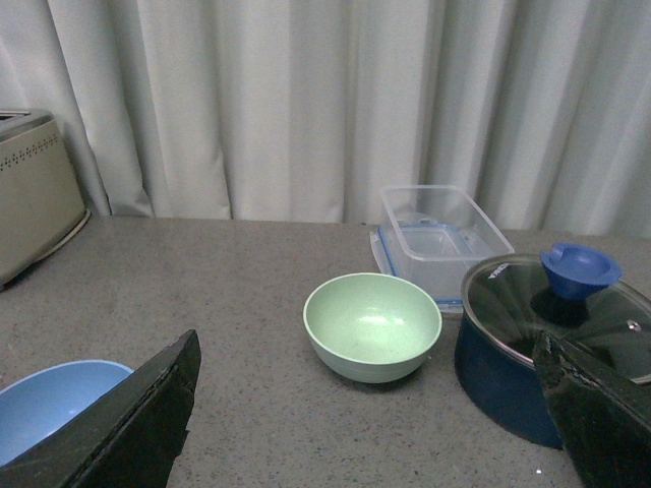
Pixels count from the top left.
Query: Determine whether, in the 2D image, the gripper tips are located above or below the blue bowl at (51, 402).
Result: The gripper tips appear above the blue bowl at (51, 402) in the 2D image.
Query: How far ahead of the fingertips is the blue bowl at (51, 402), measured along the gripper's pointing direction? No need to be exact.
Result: Around 15cm to go.
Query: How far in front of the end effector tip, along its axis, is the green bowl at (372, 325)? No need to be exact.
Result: Close to 27cm.
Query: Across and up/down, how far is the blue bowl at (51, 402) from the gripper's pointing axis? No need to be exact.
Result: In the end effector's frame, pointing the fingers straight at the blue bowl at (51, 402) calls for a shift of 24cm to the left and 21cm down.
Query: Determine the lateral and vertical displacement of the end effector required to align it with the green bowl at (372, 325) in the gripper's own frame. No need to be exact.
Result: It's 4cm to the right and 23cm down in the gripper's frame.
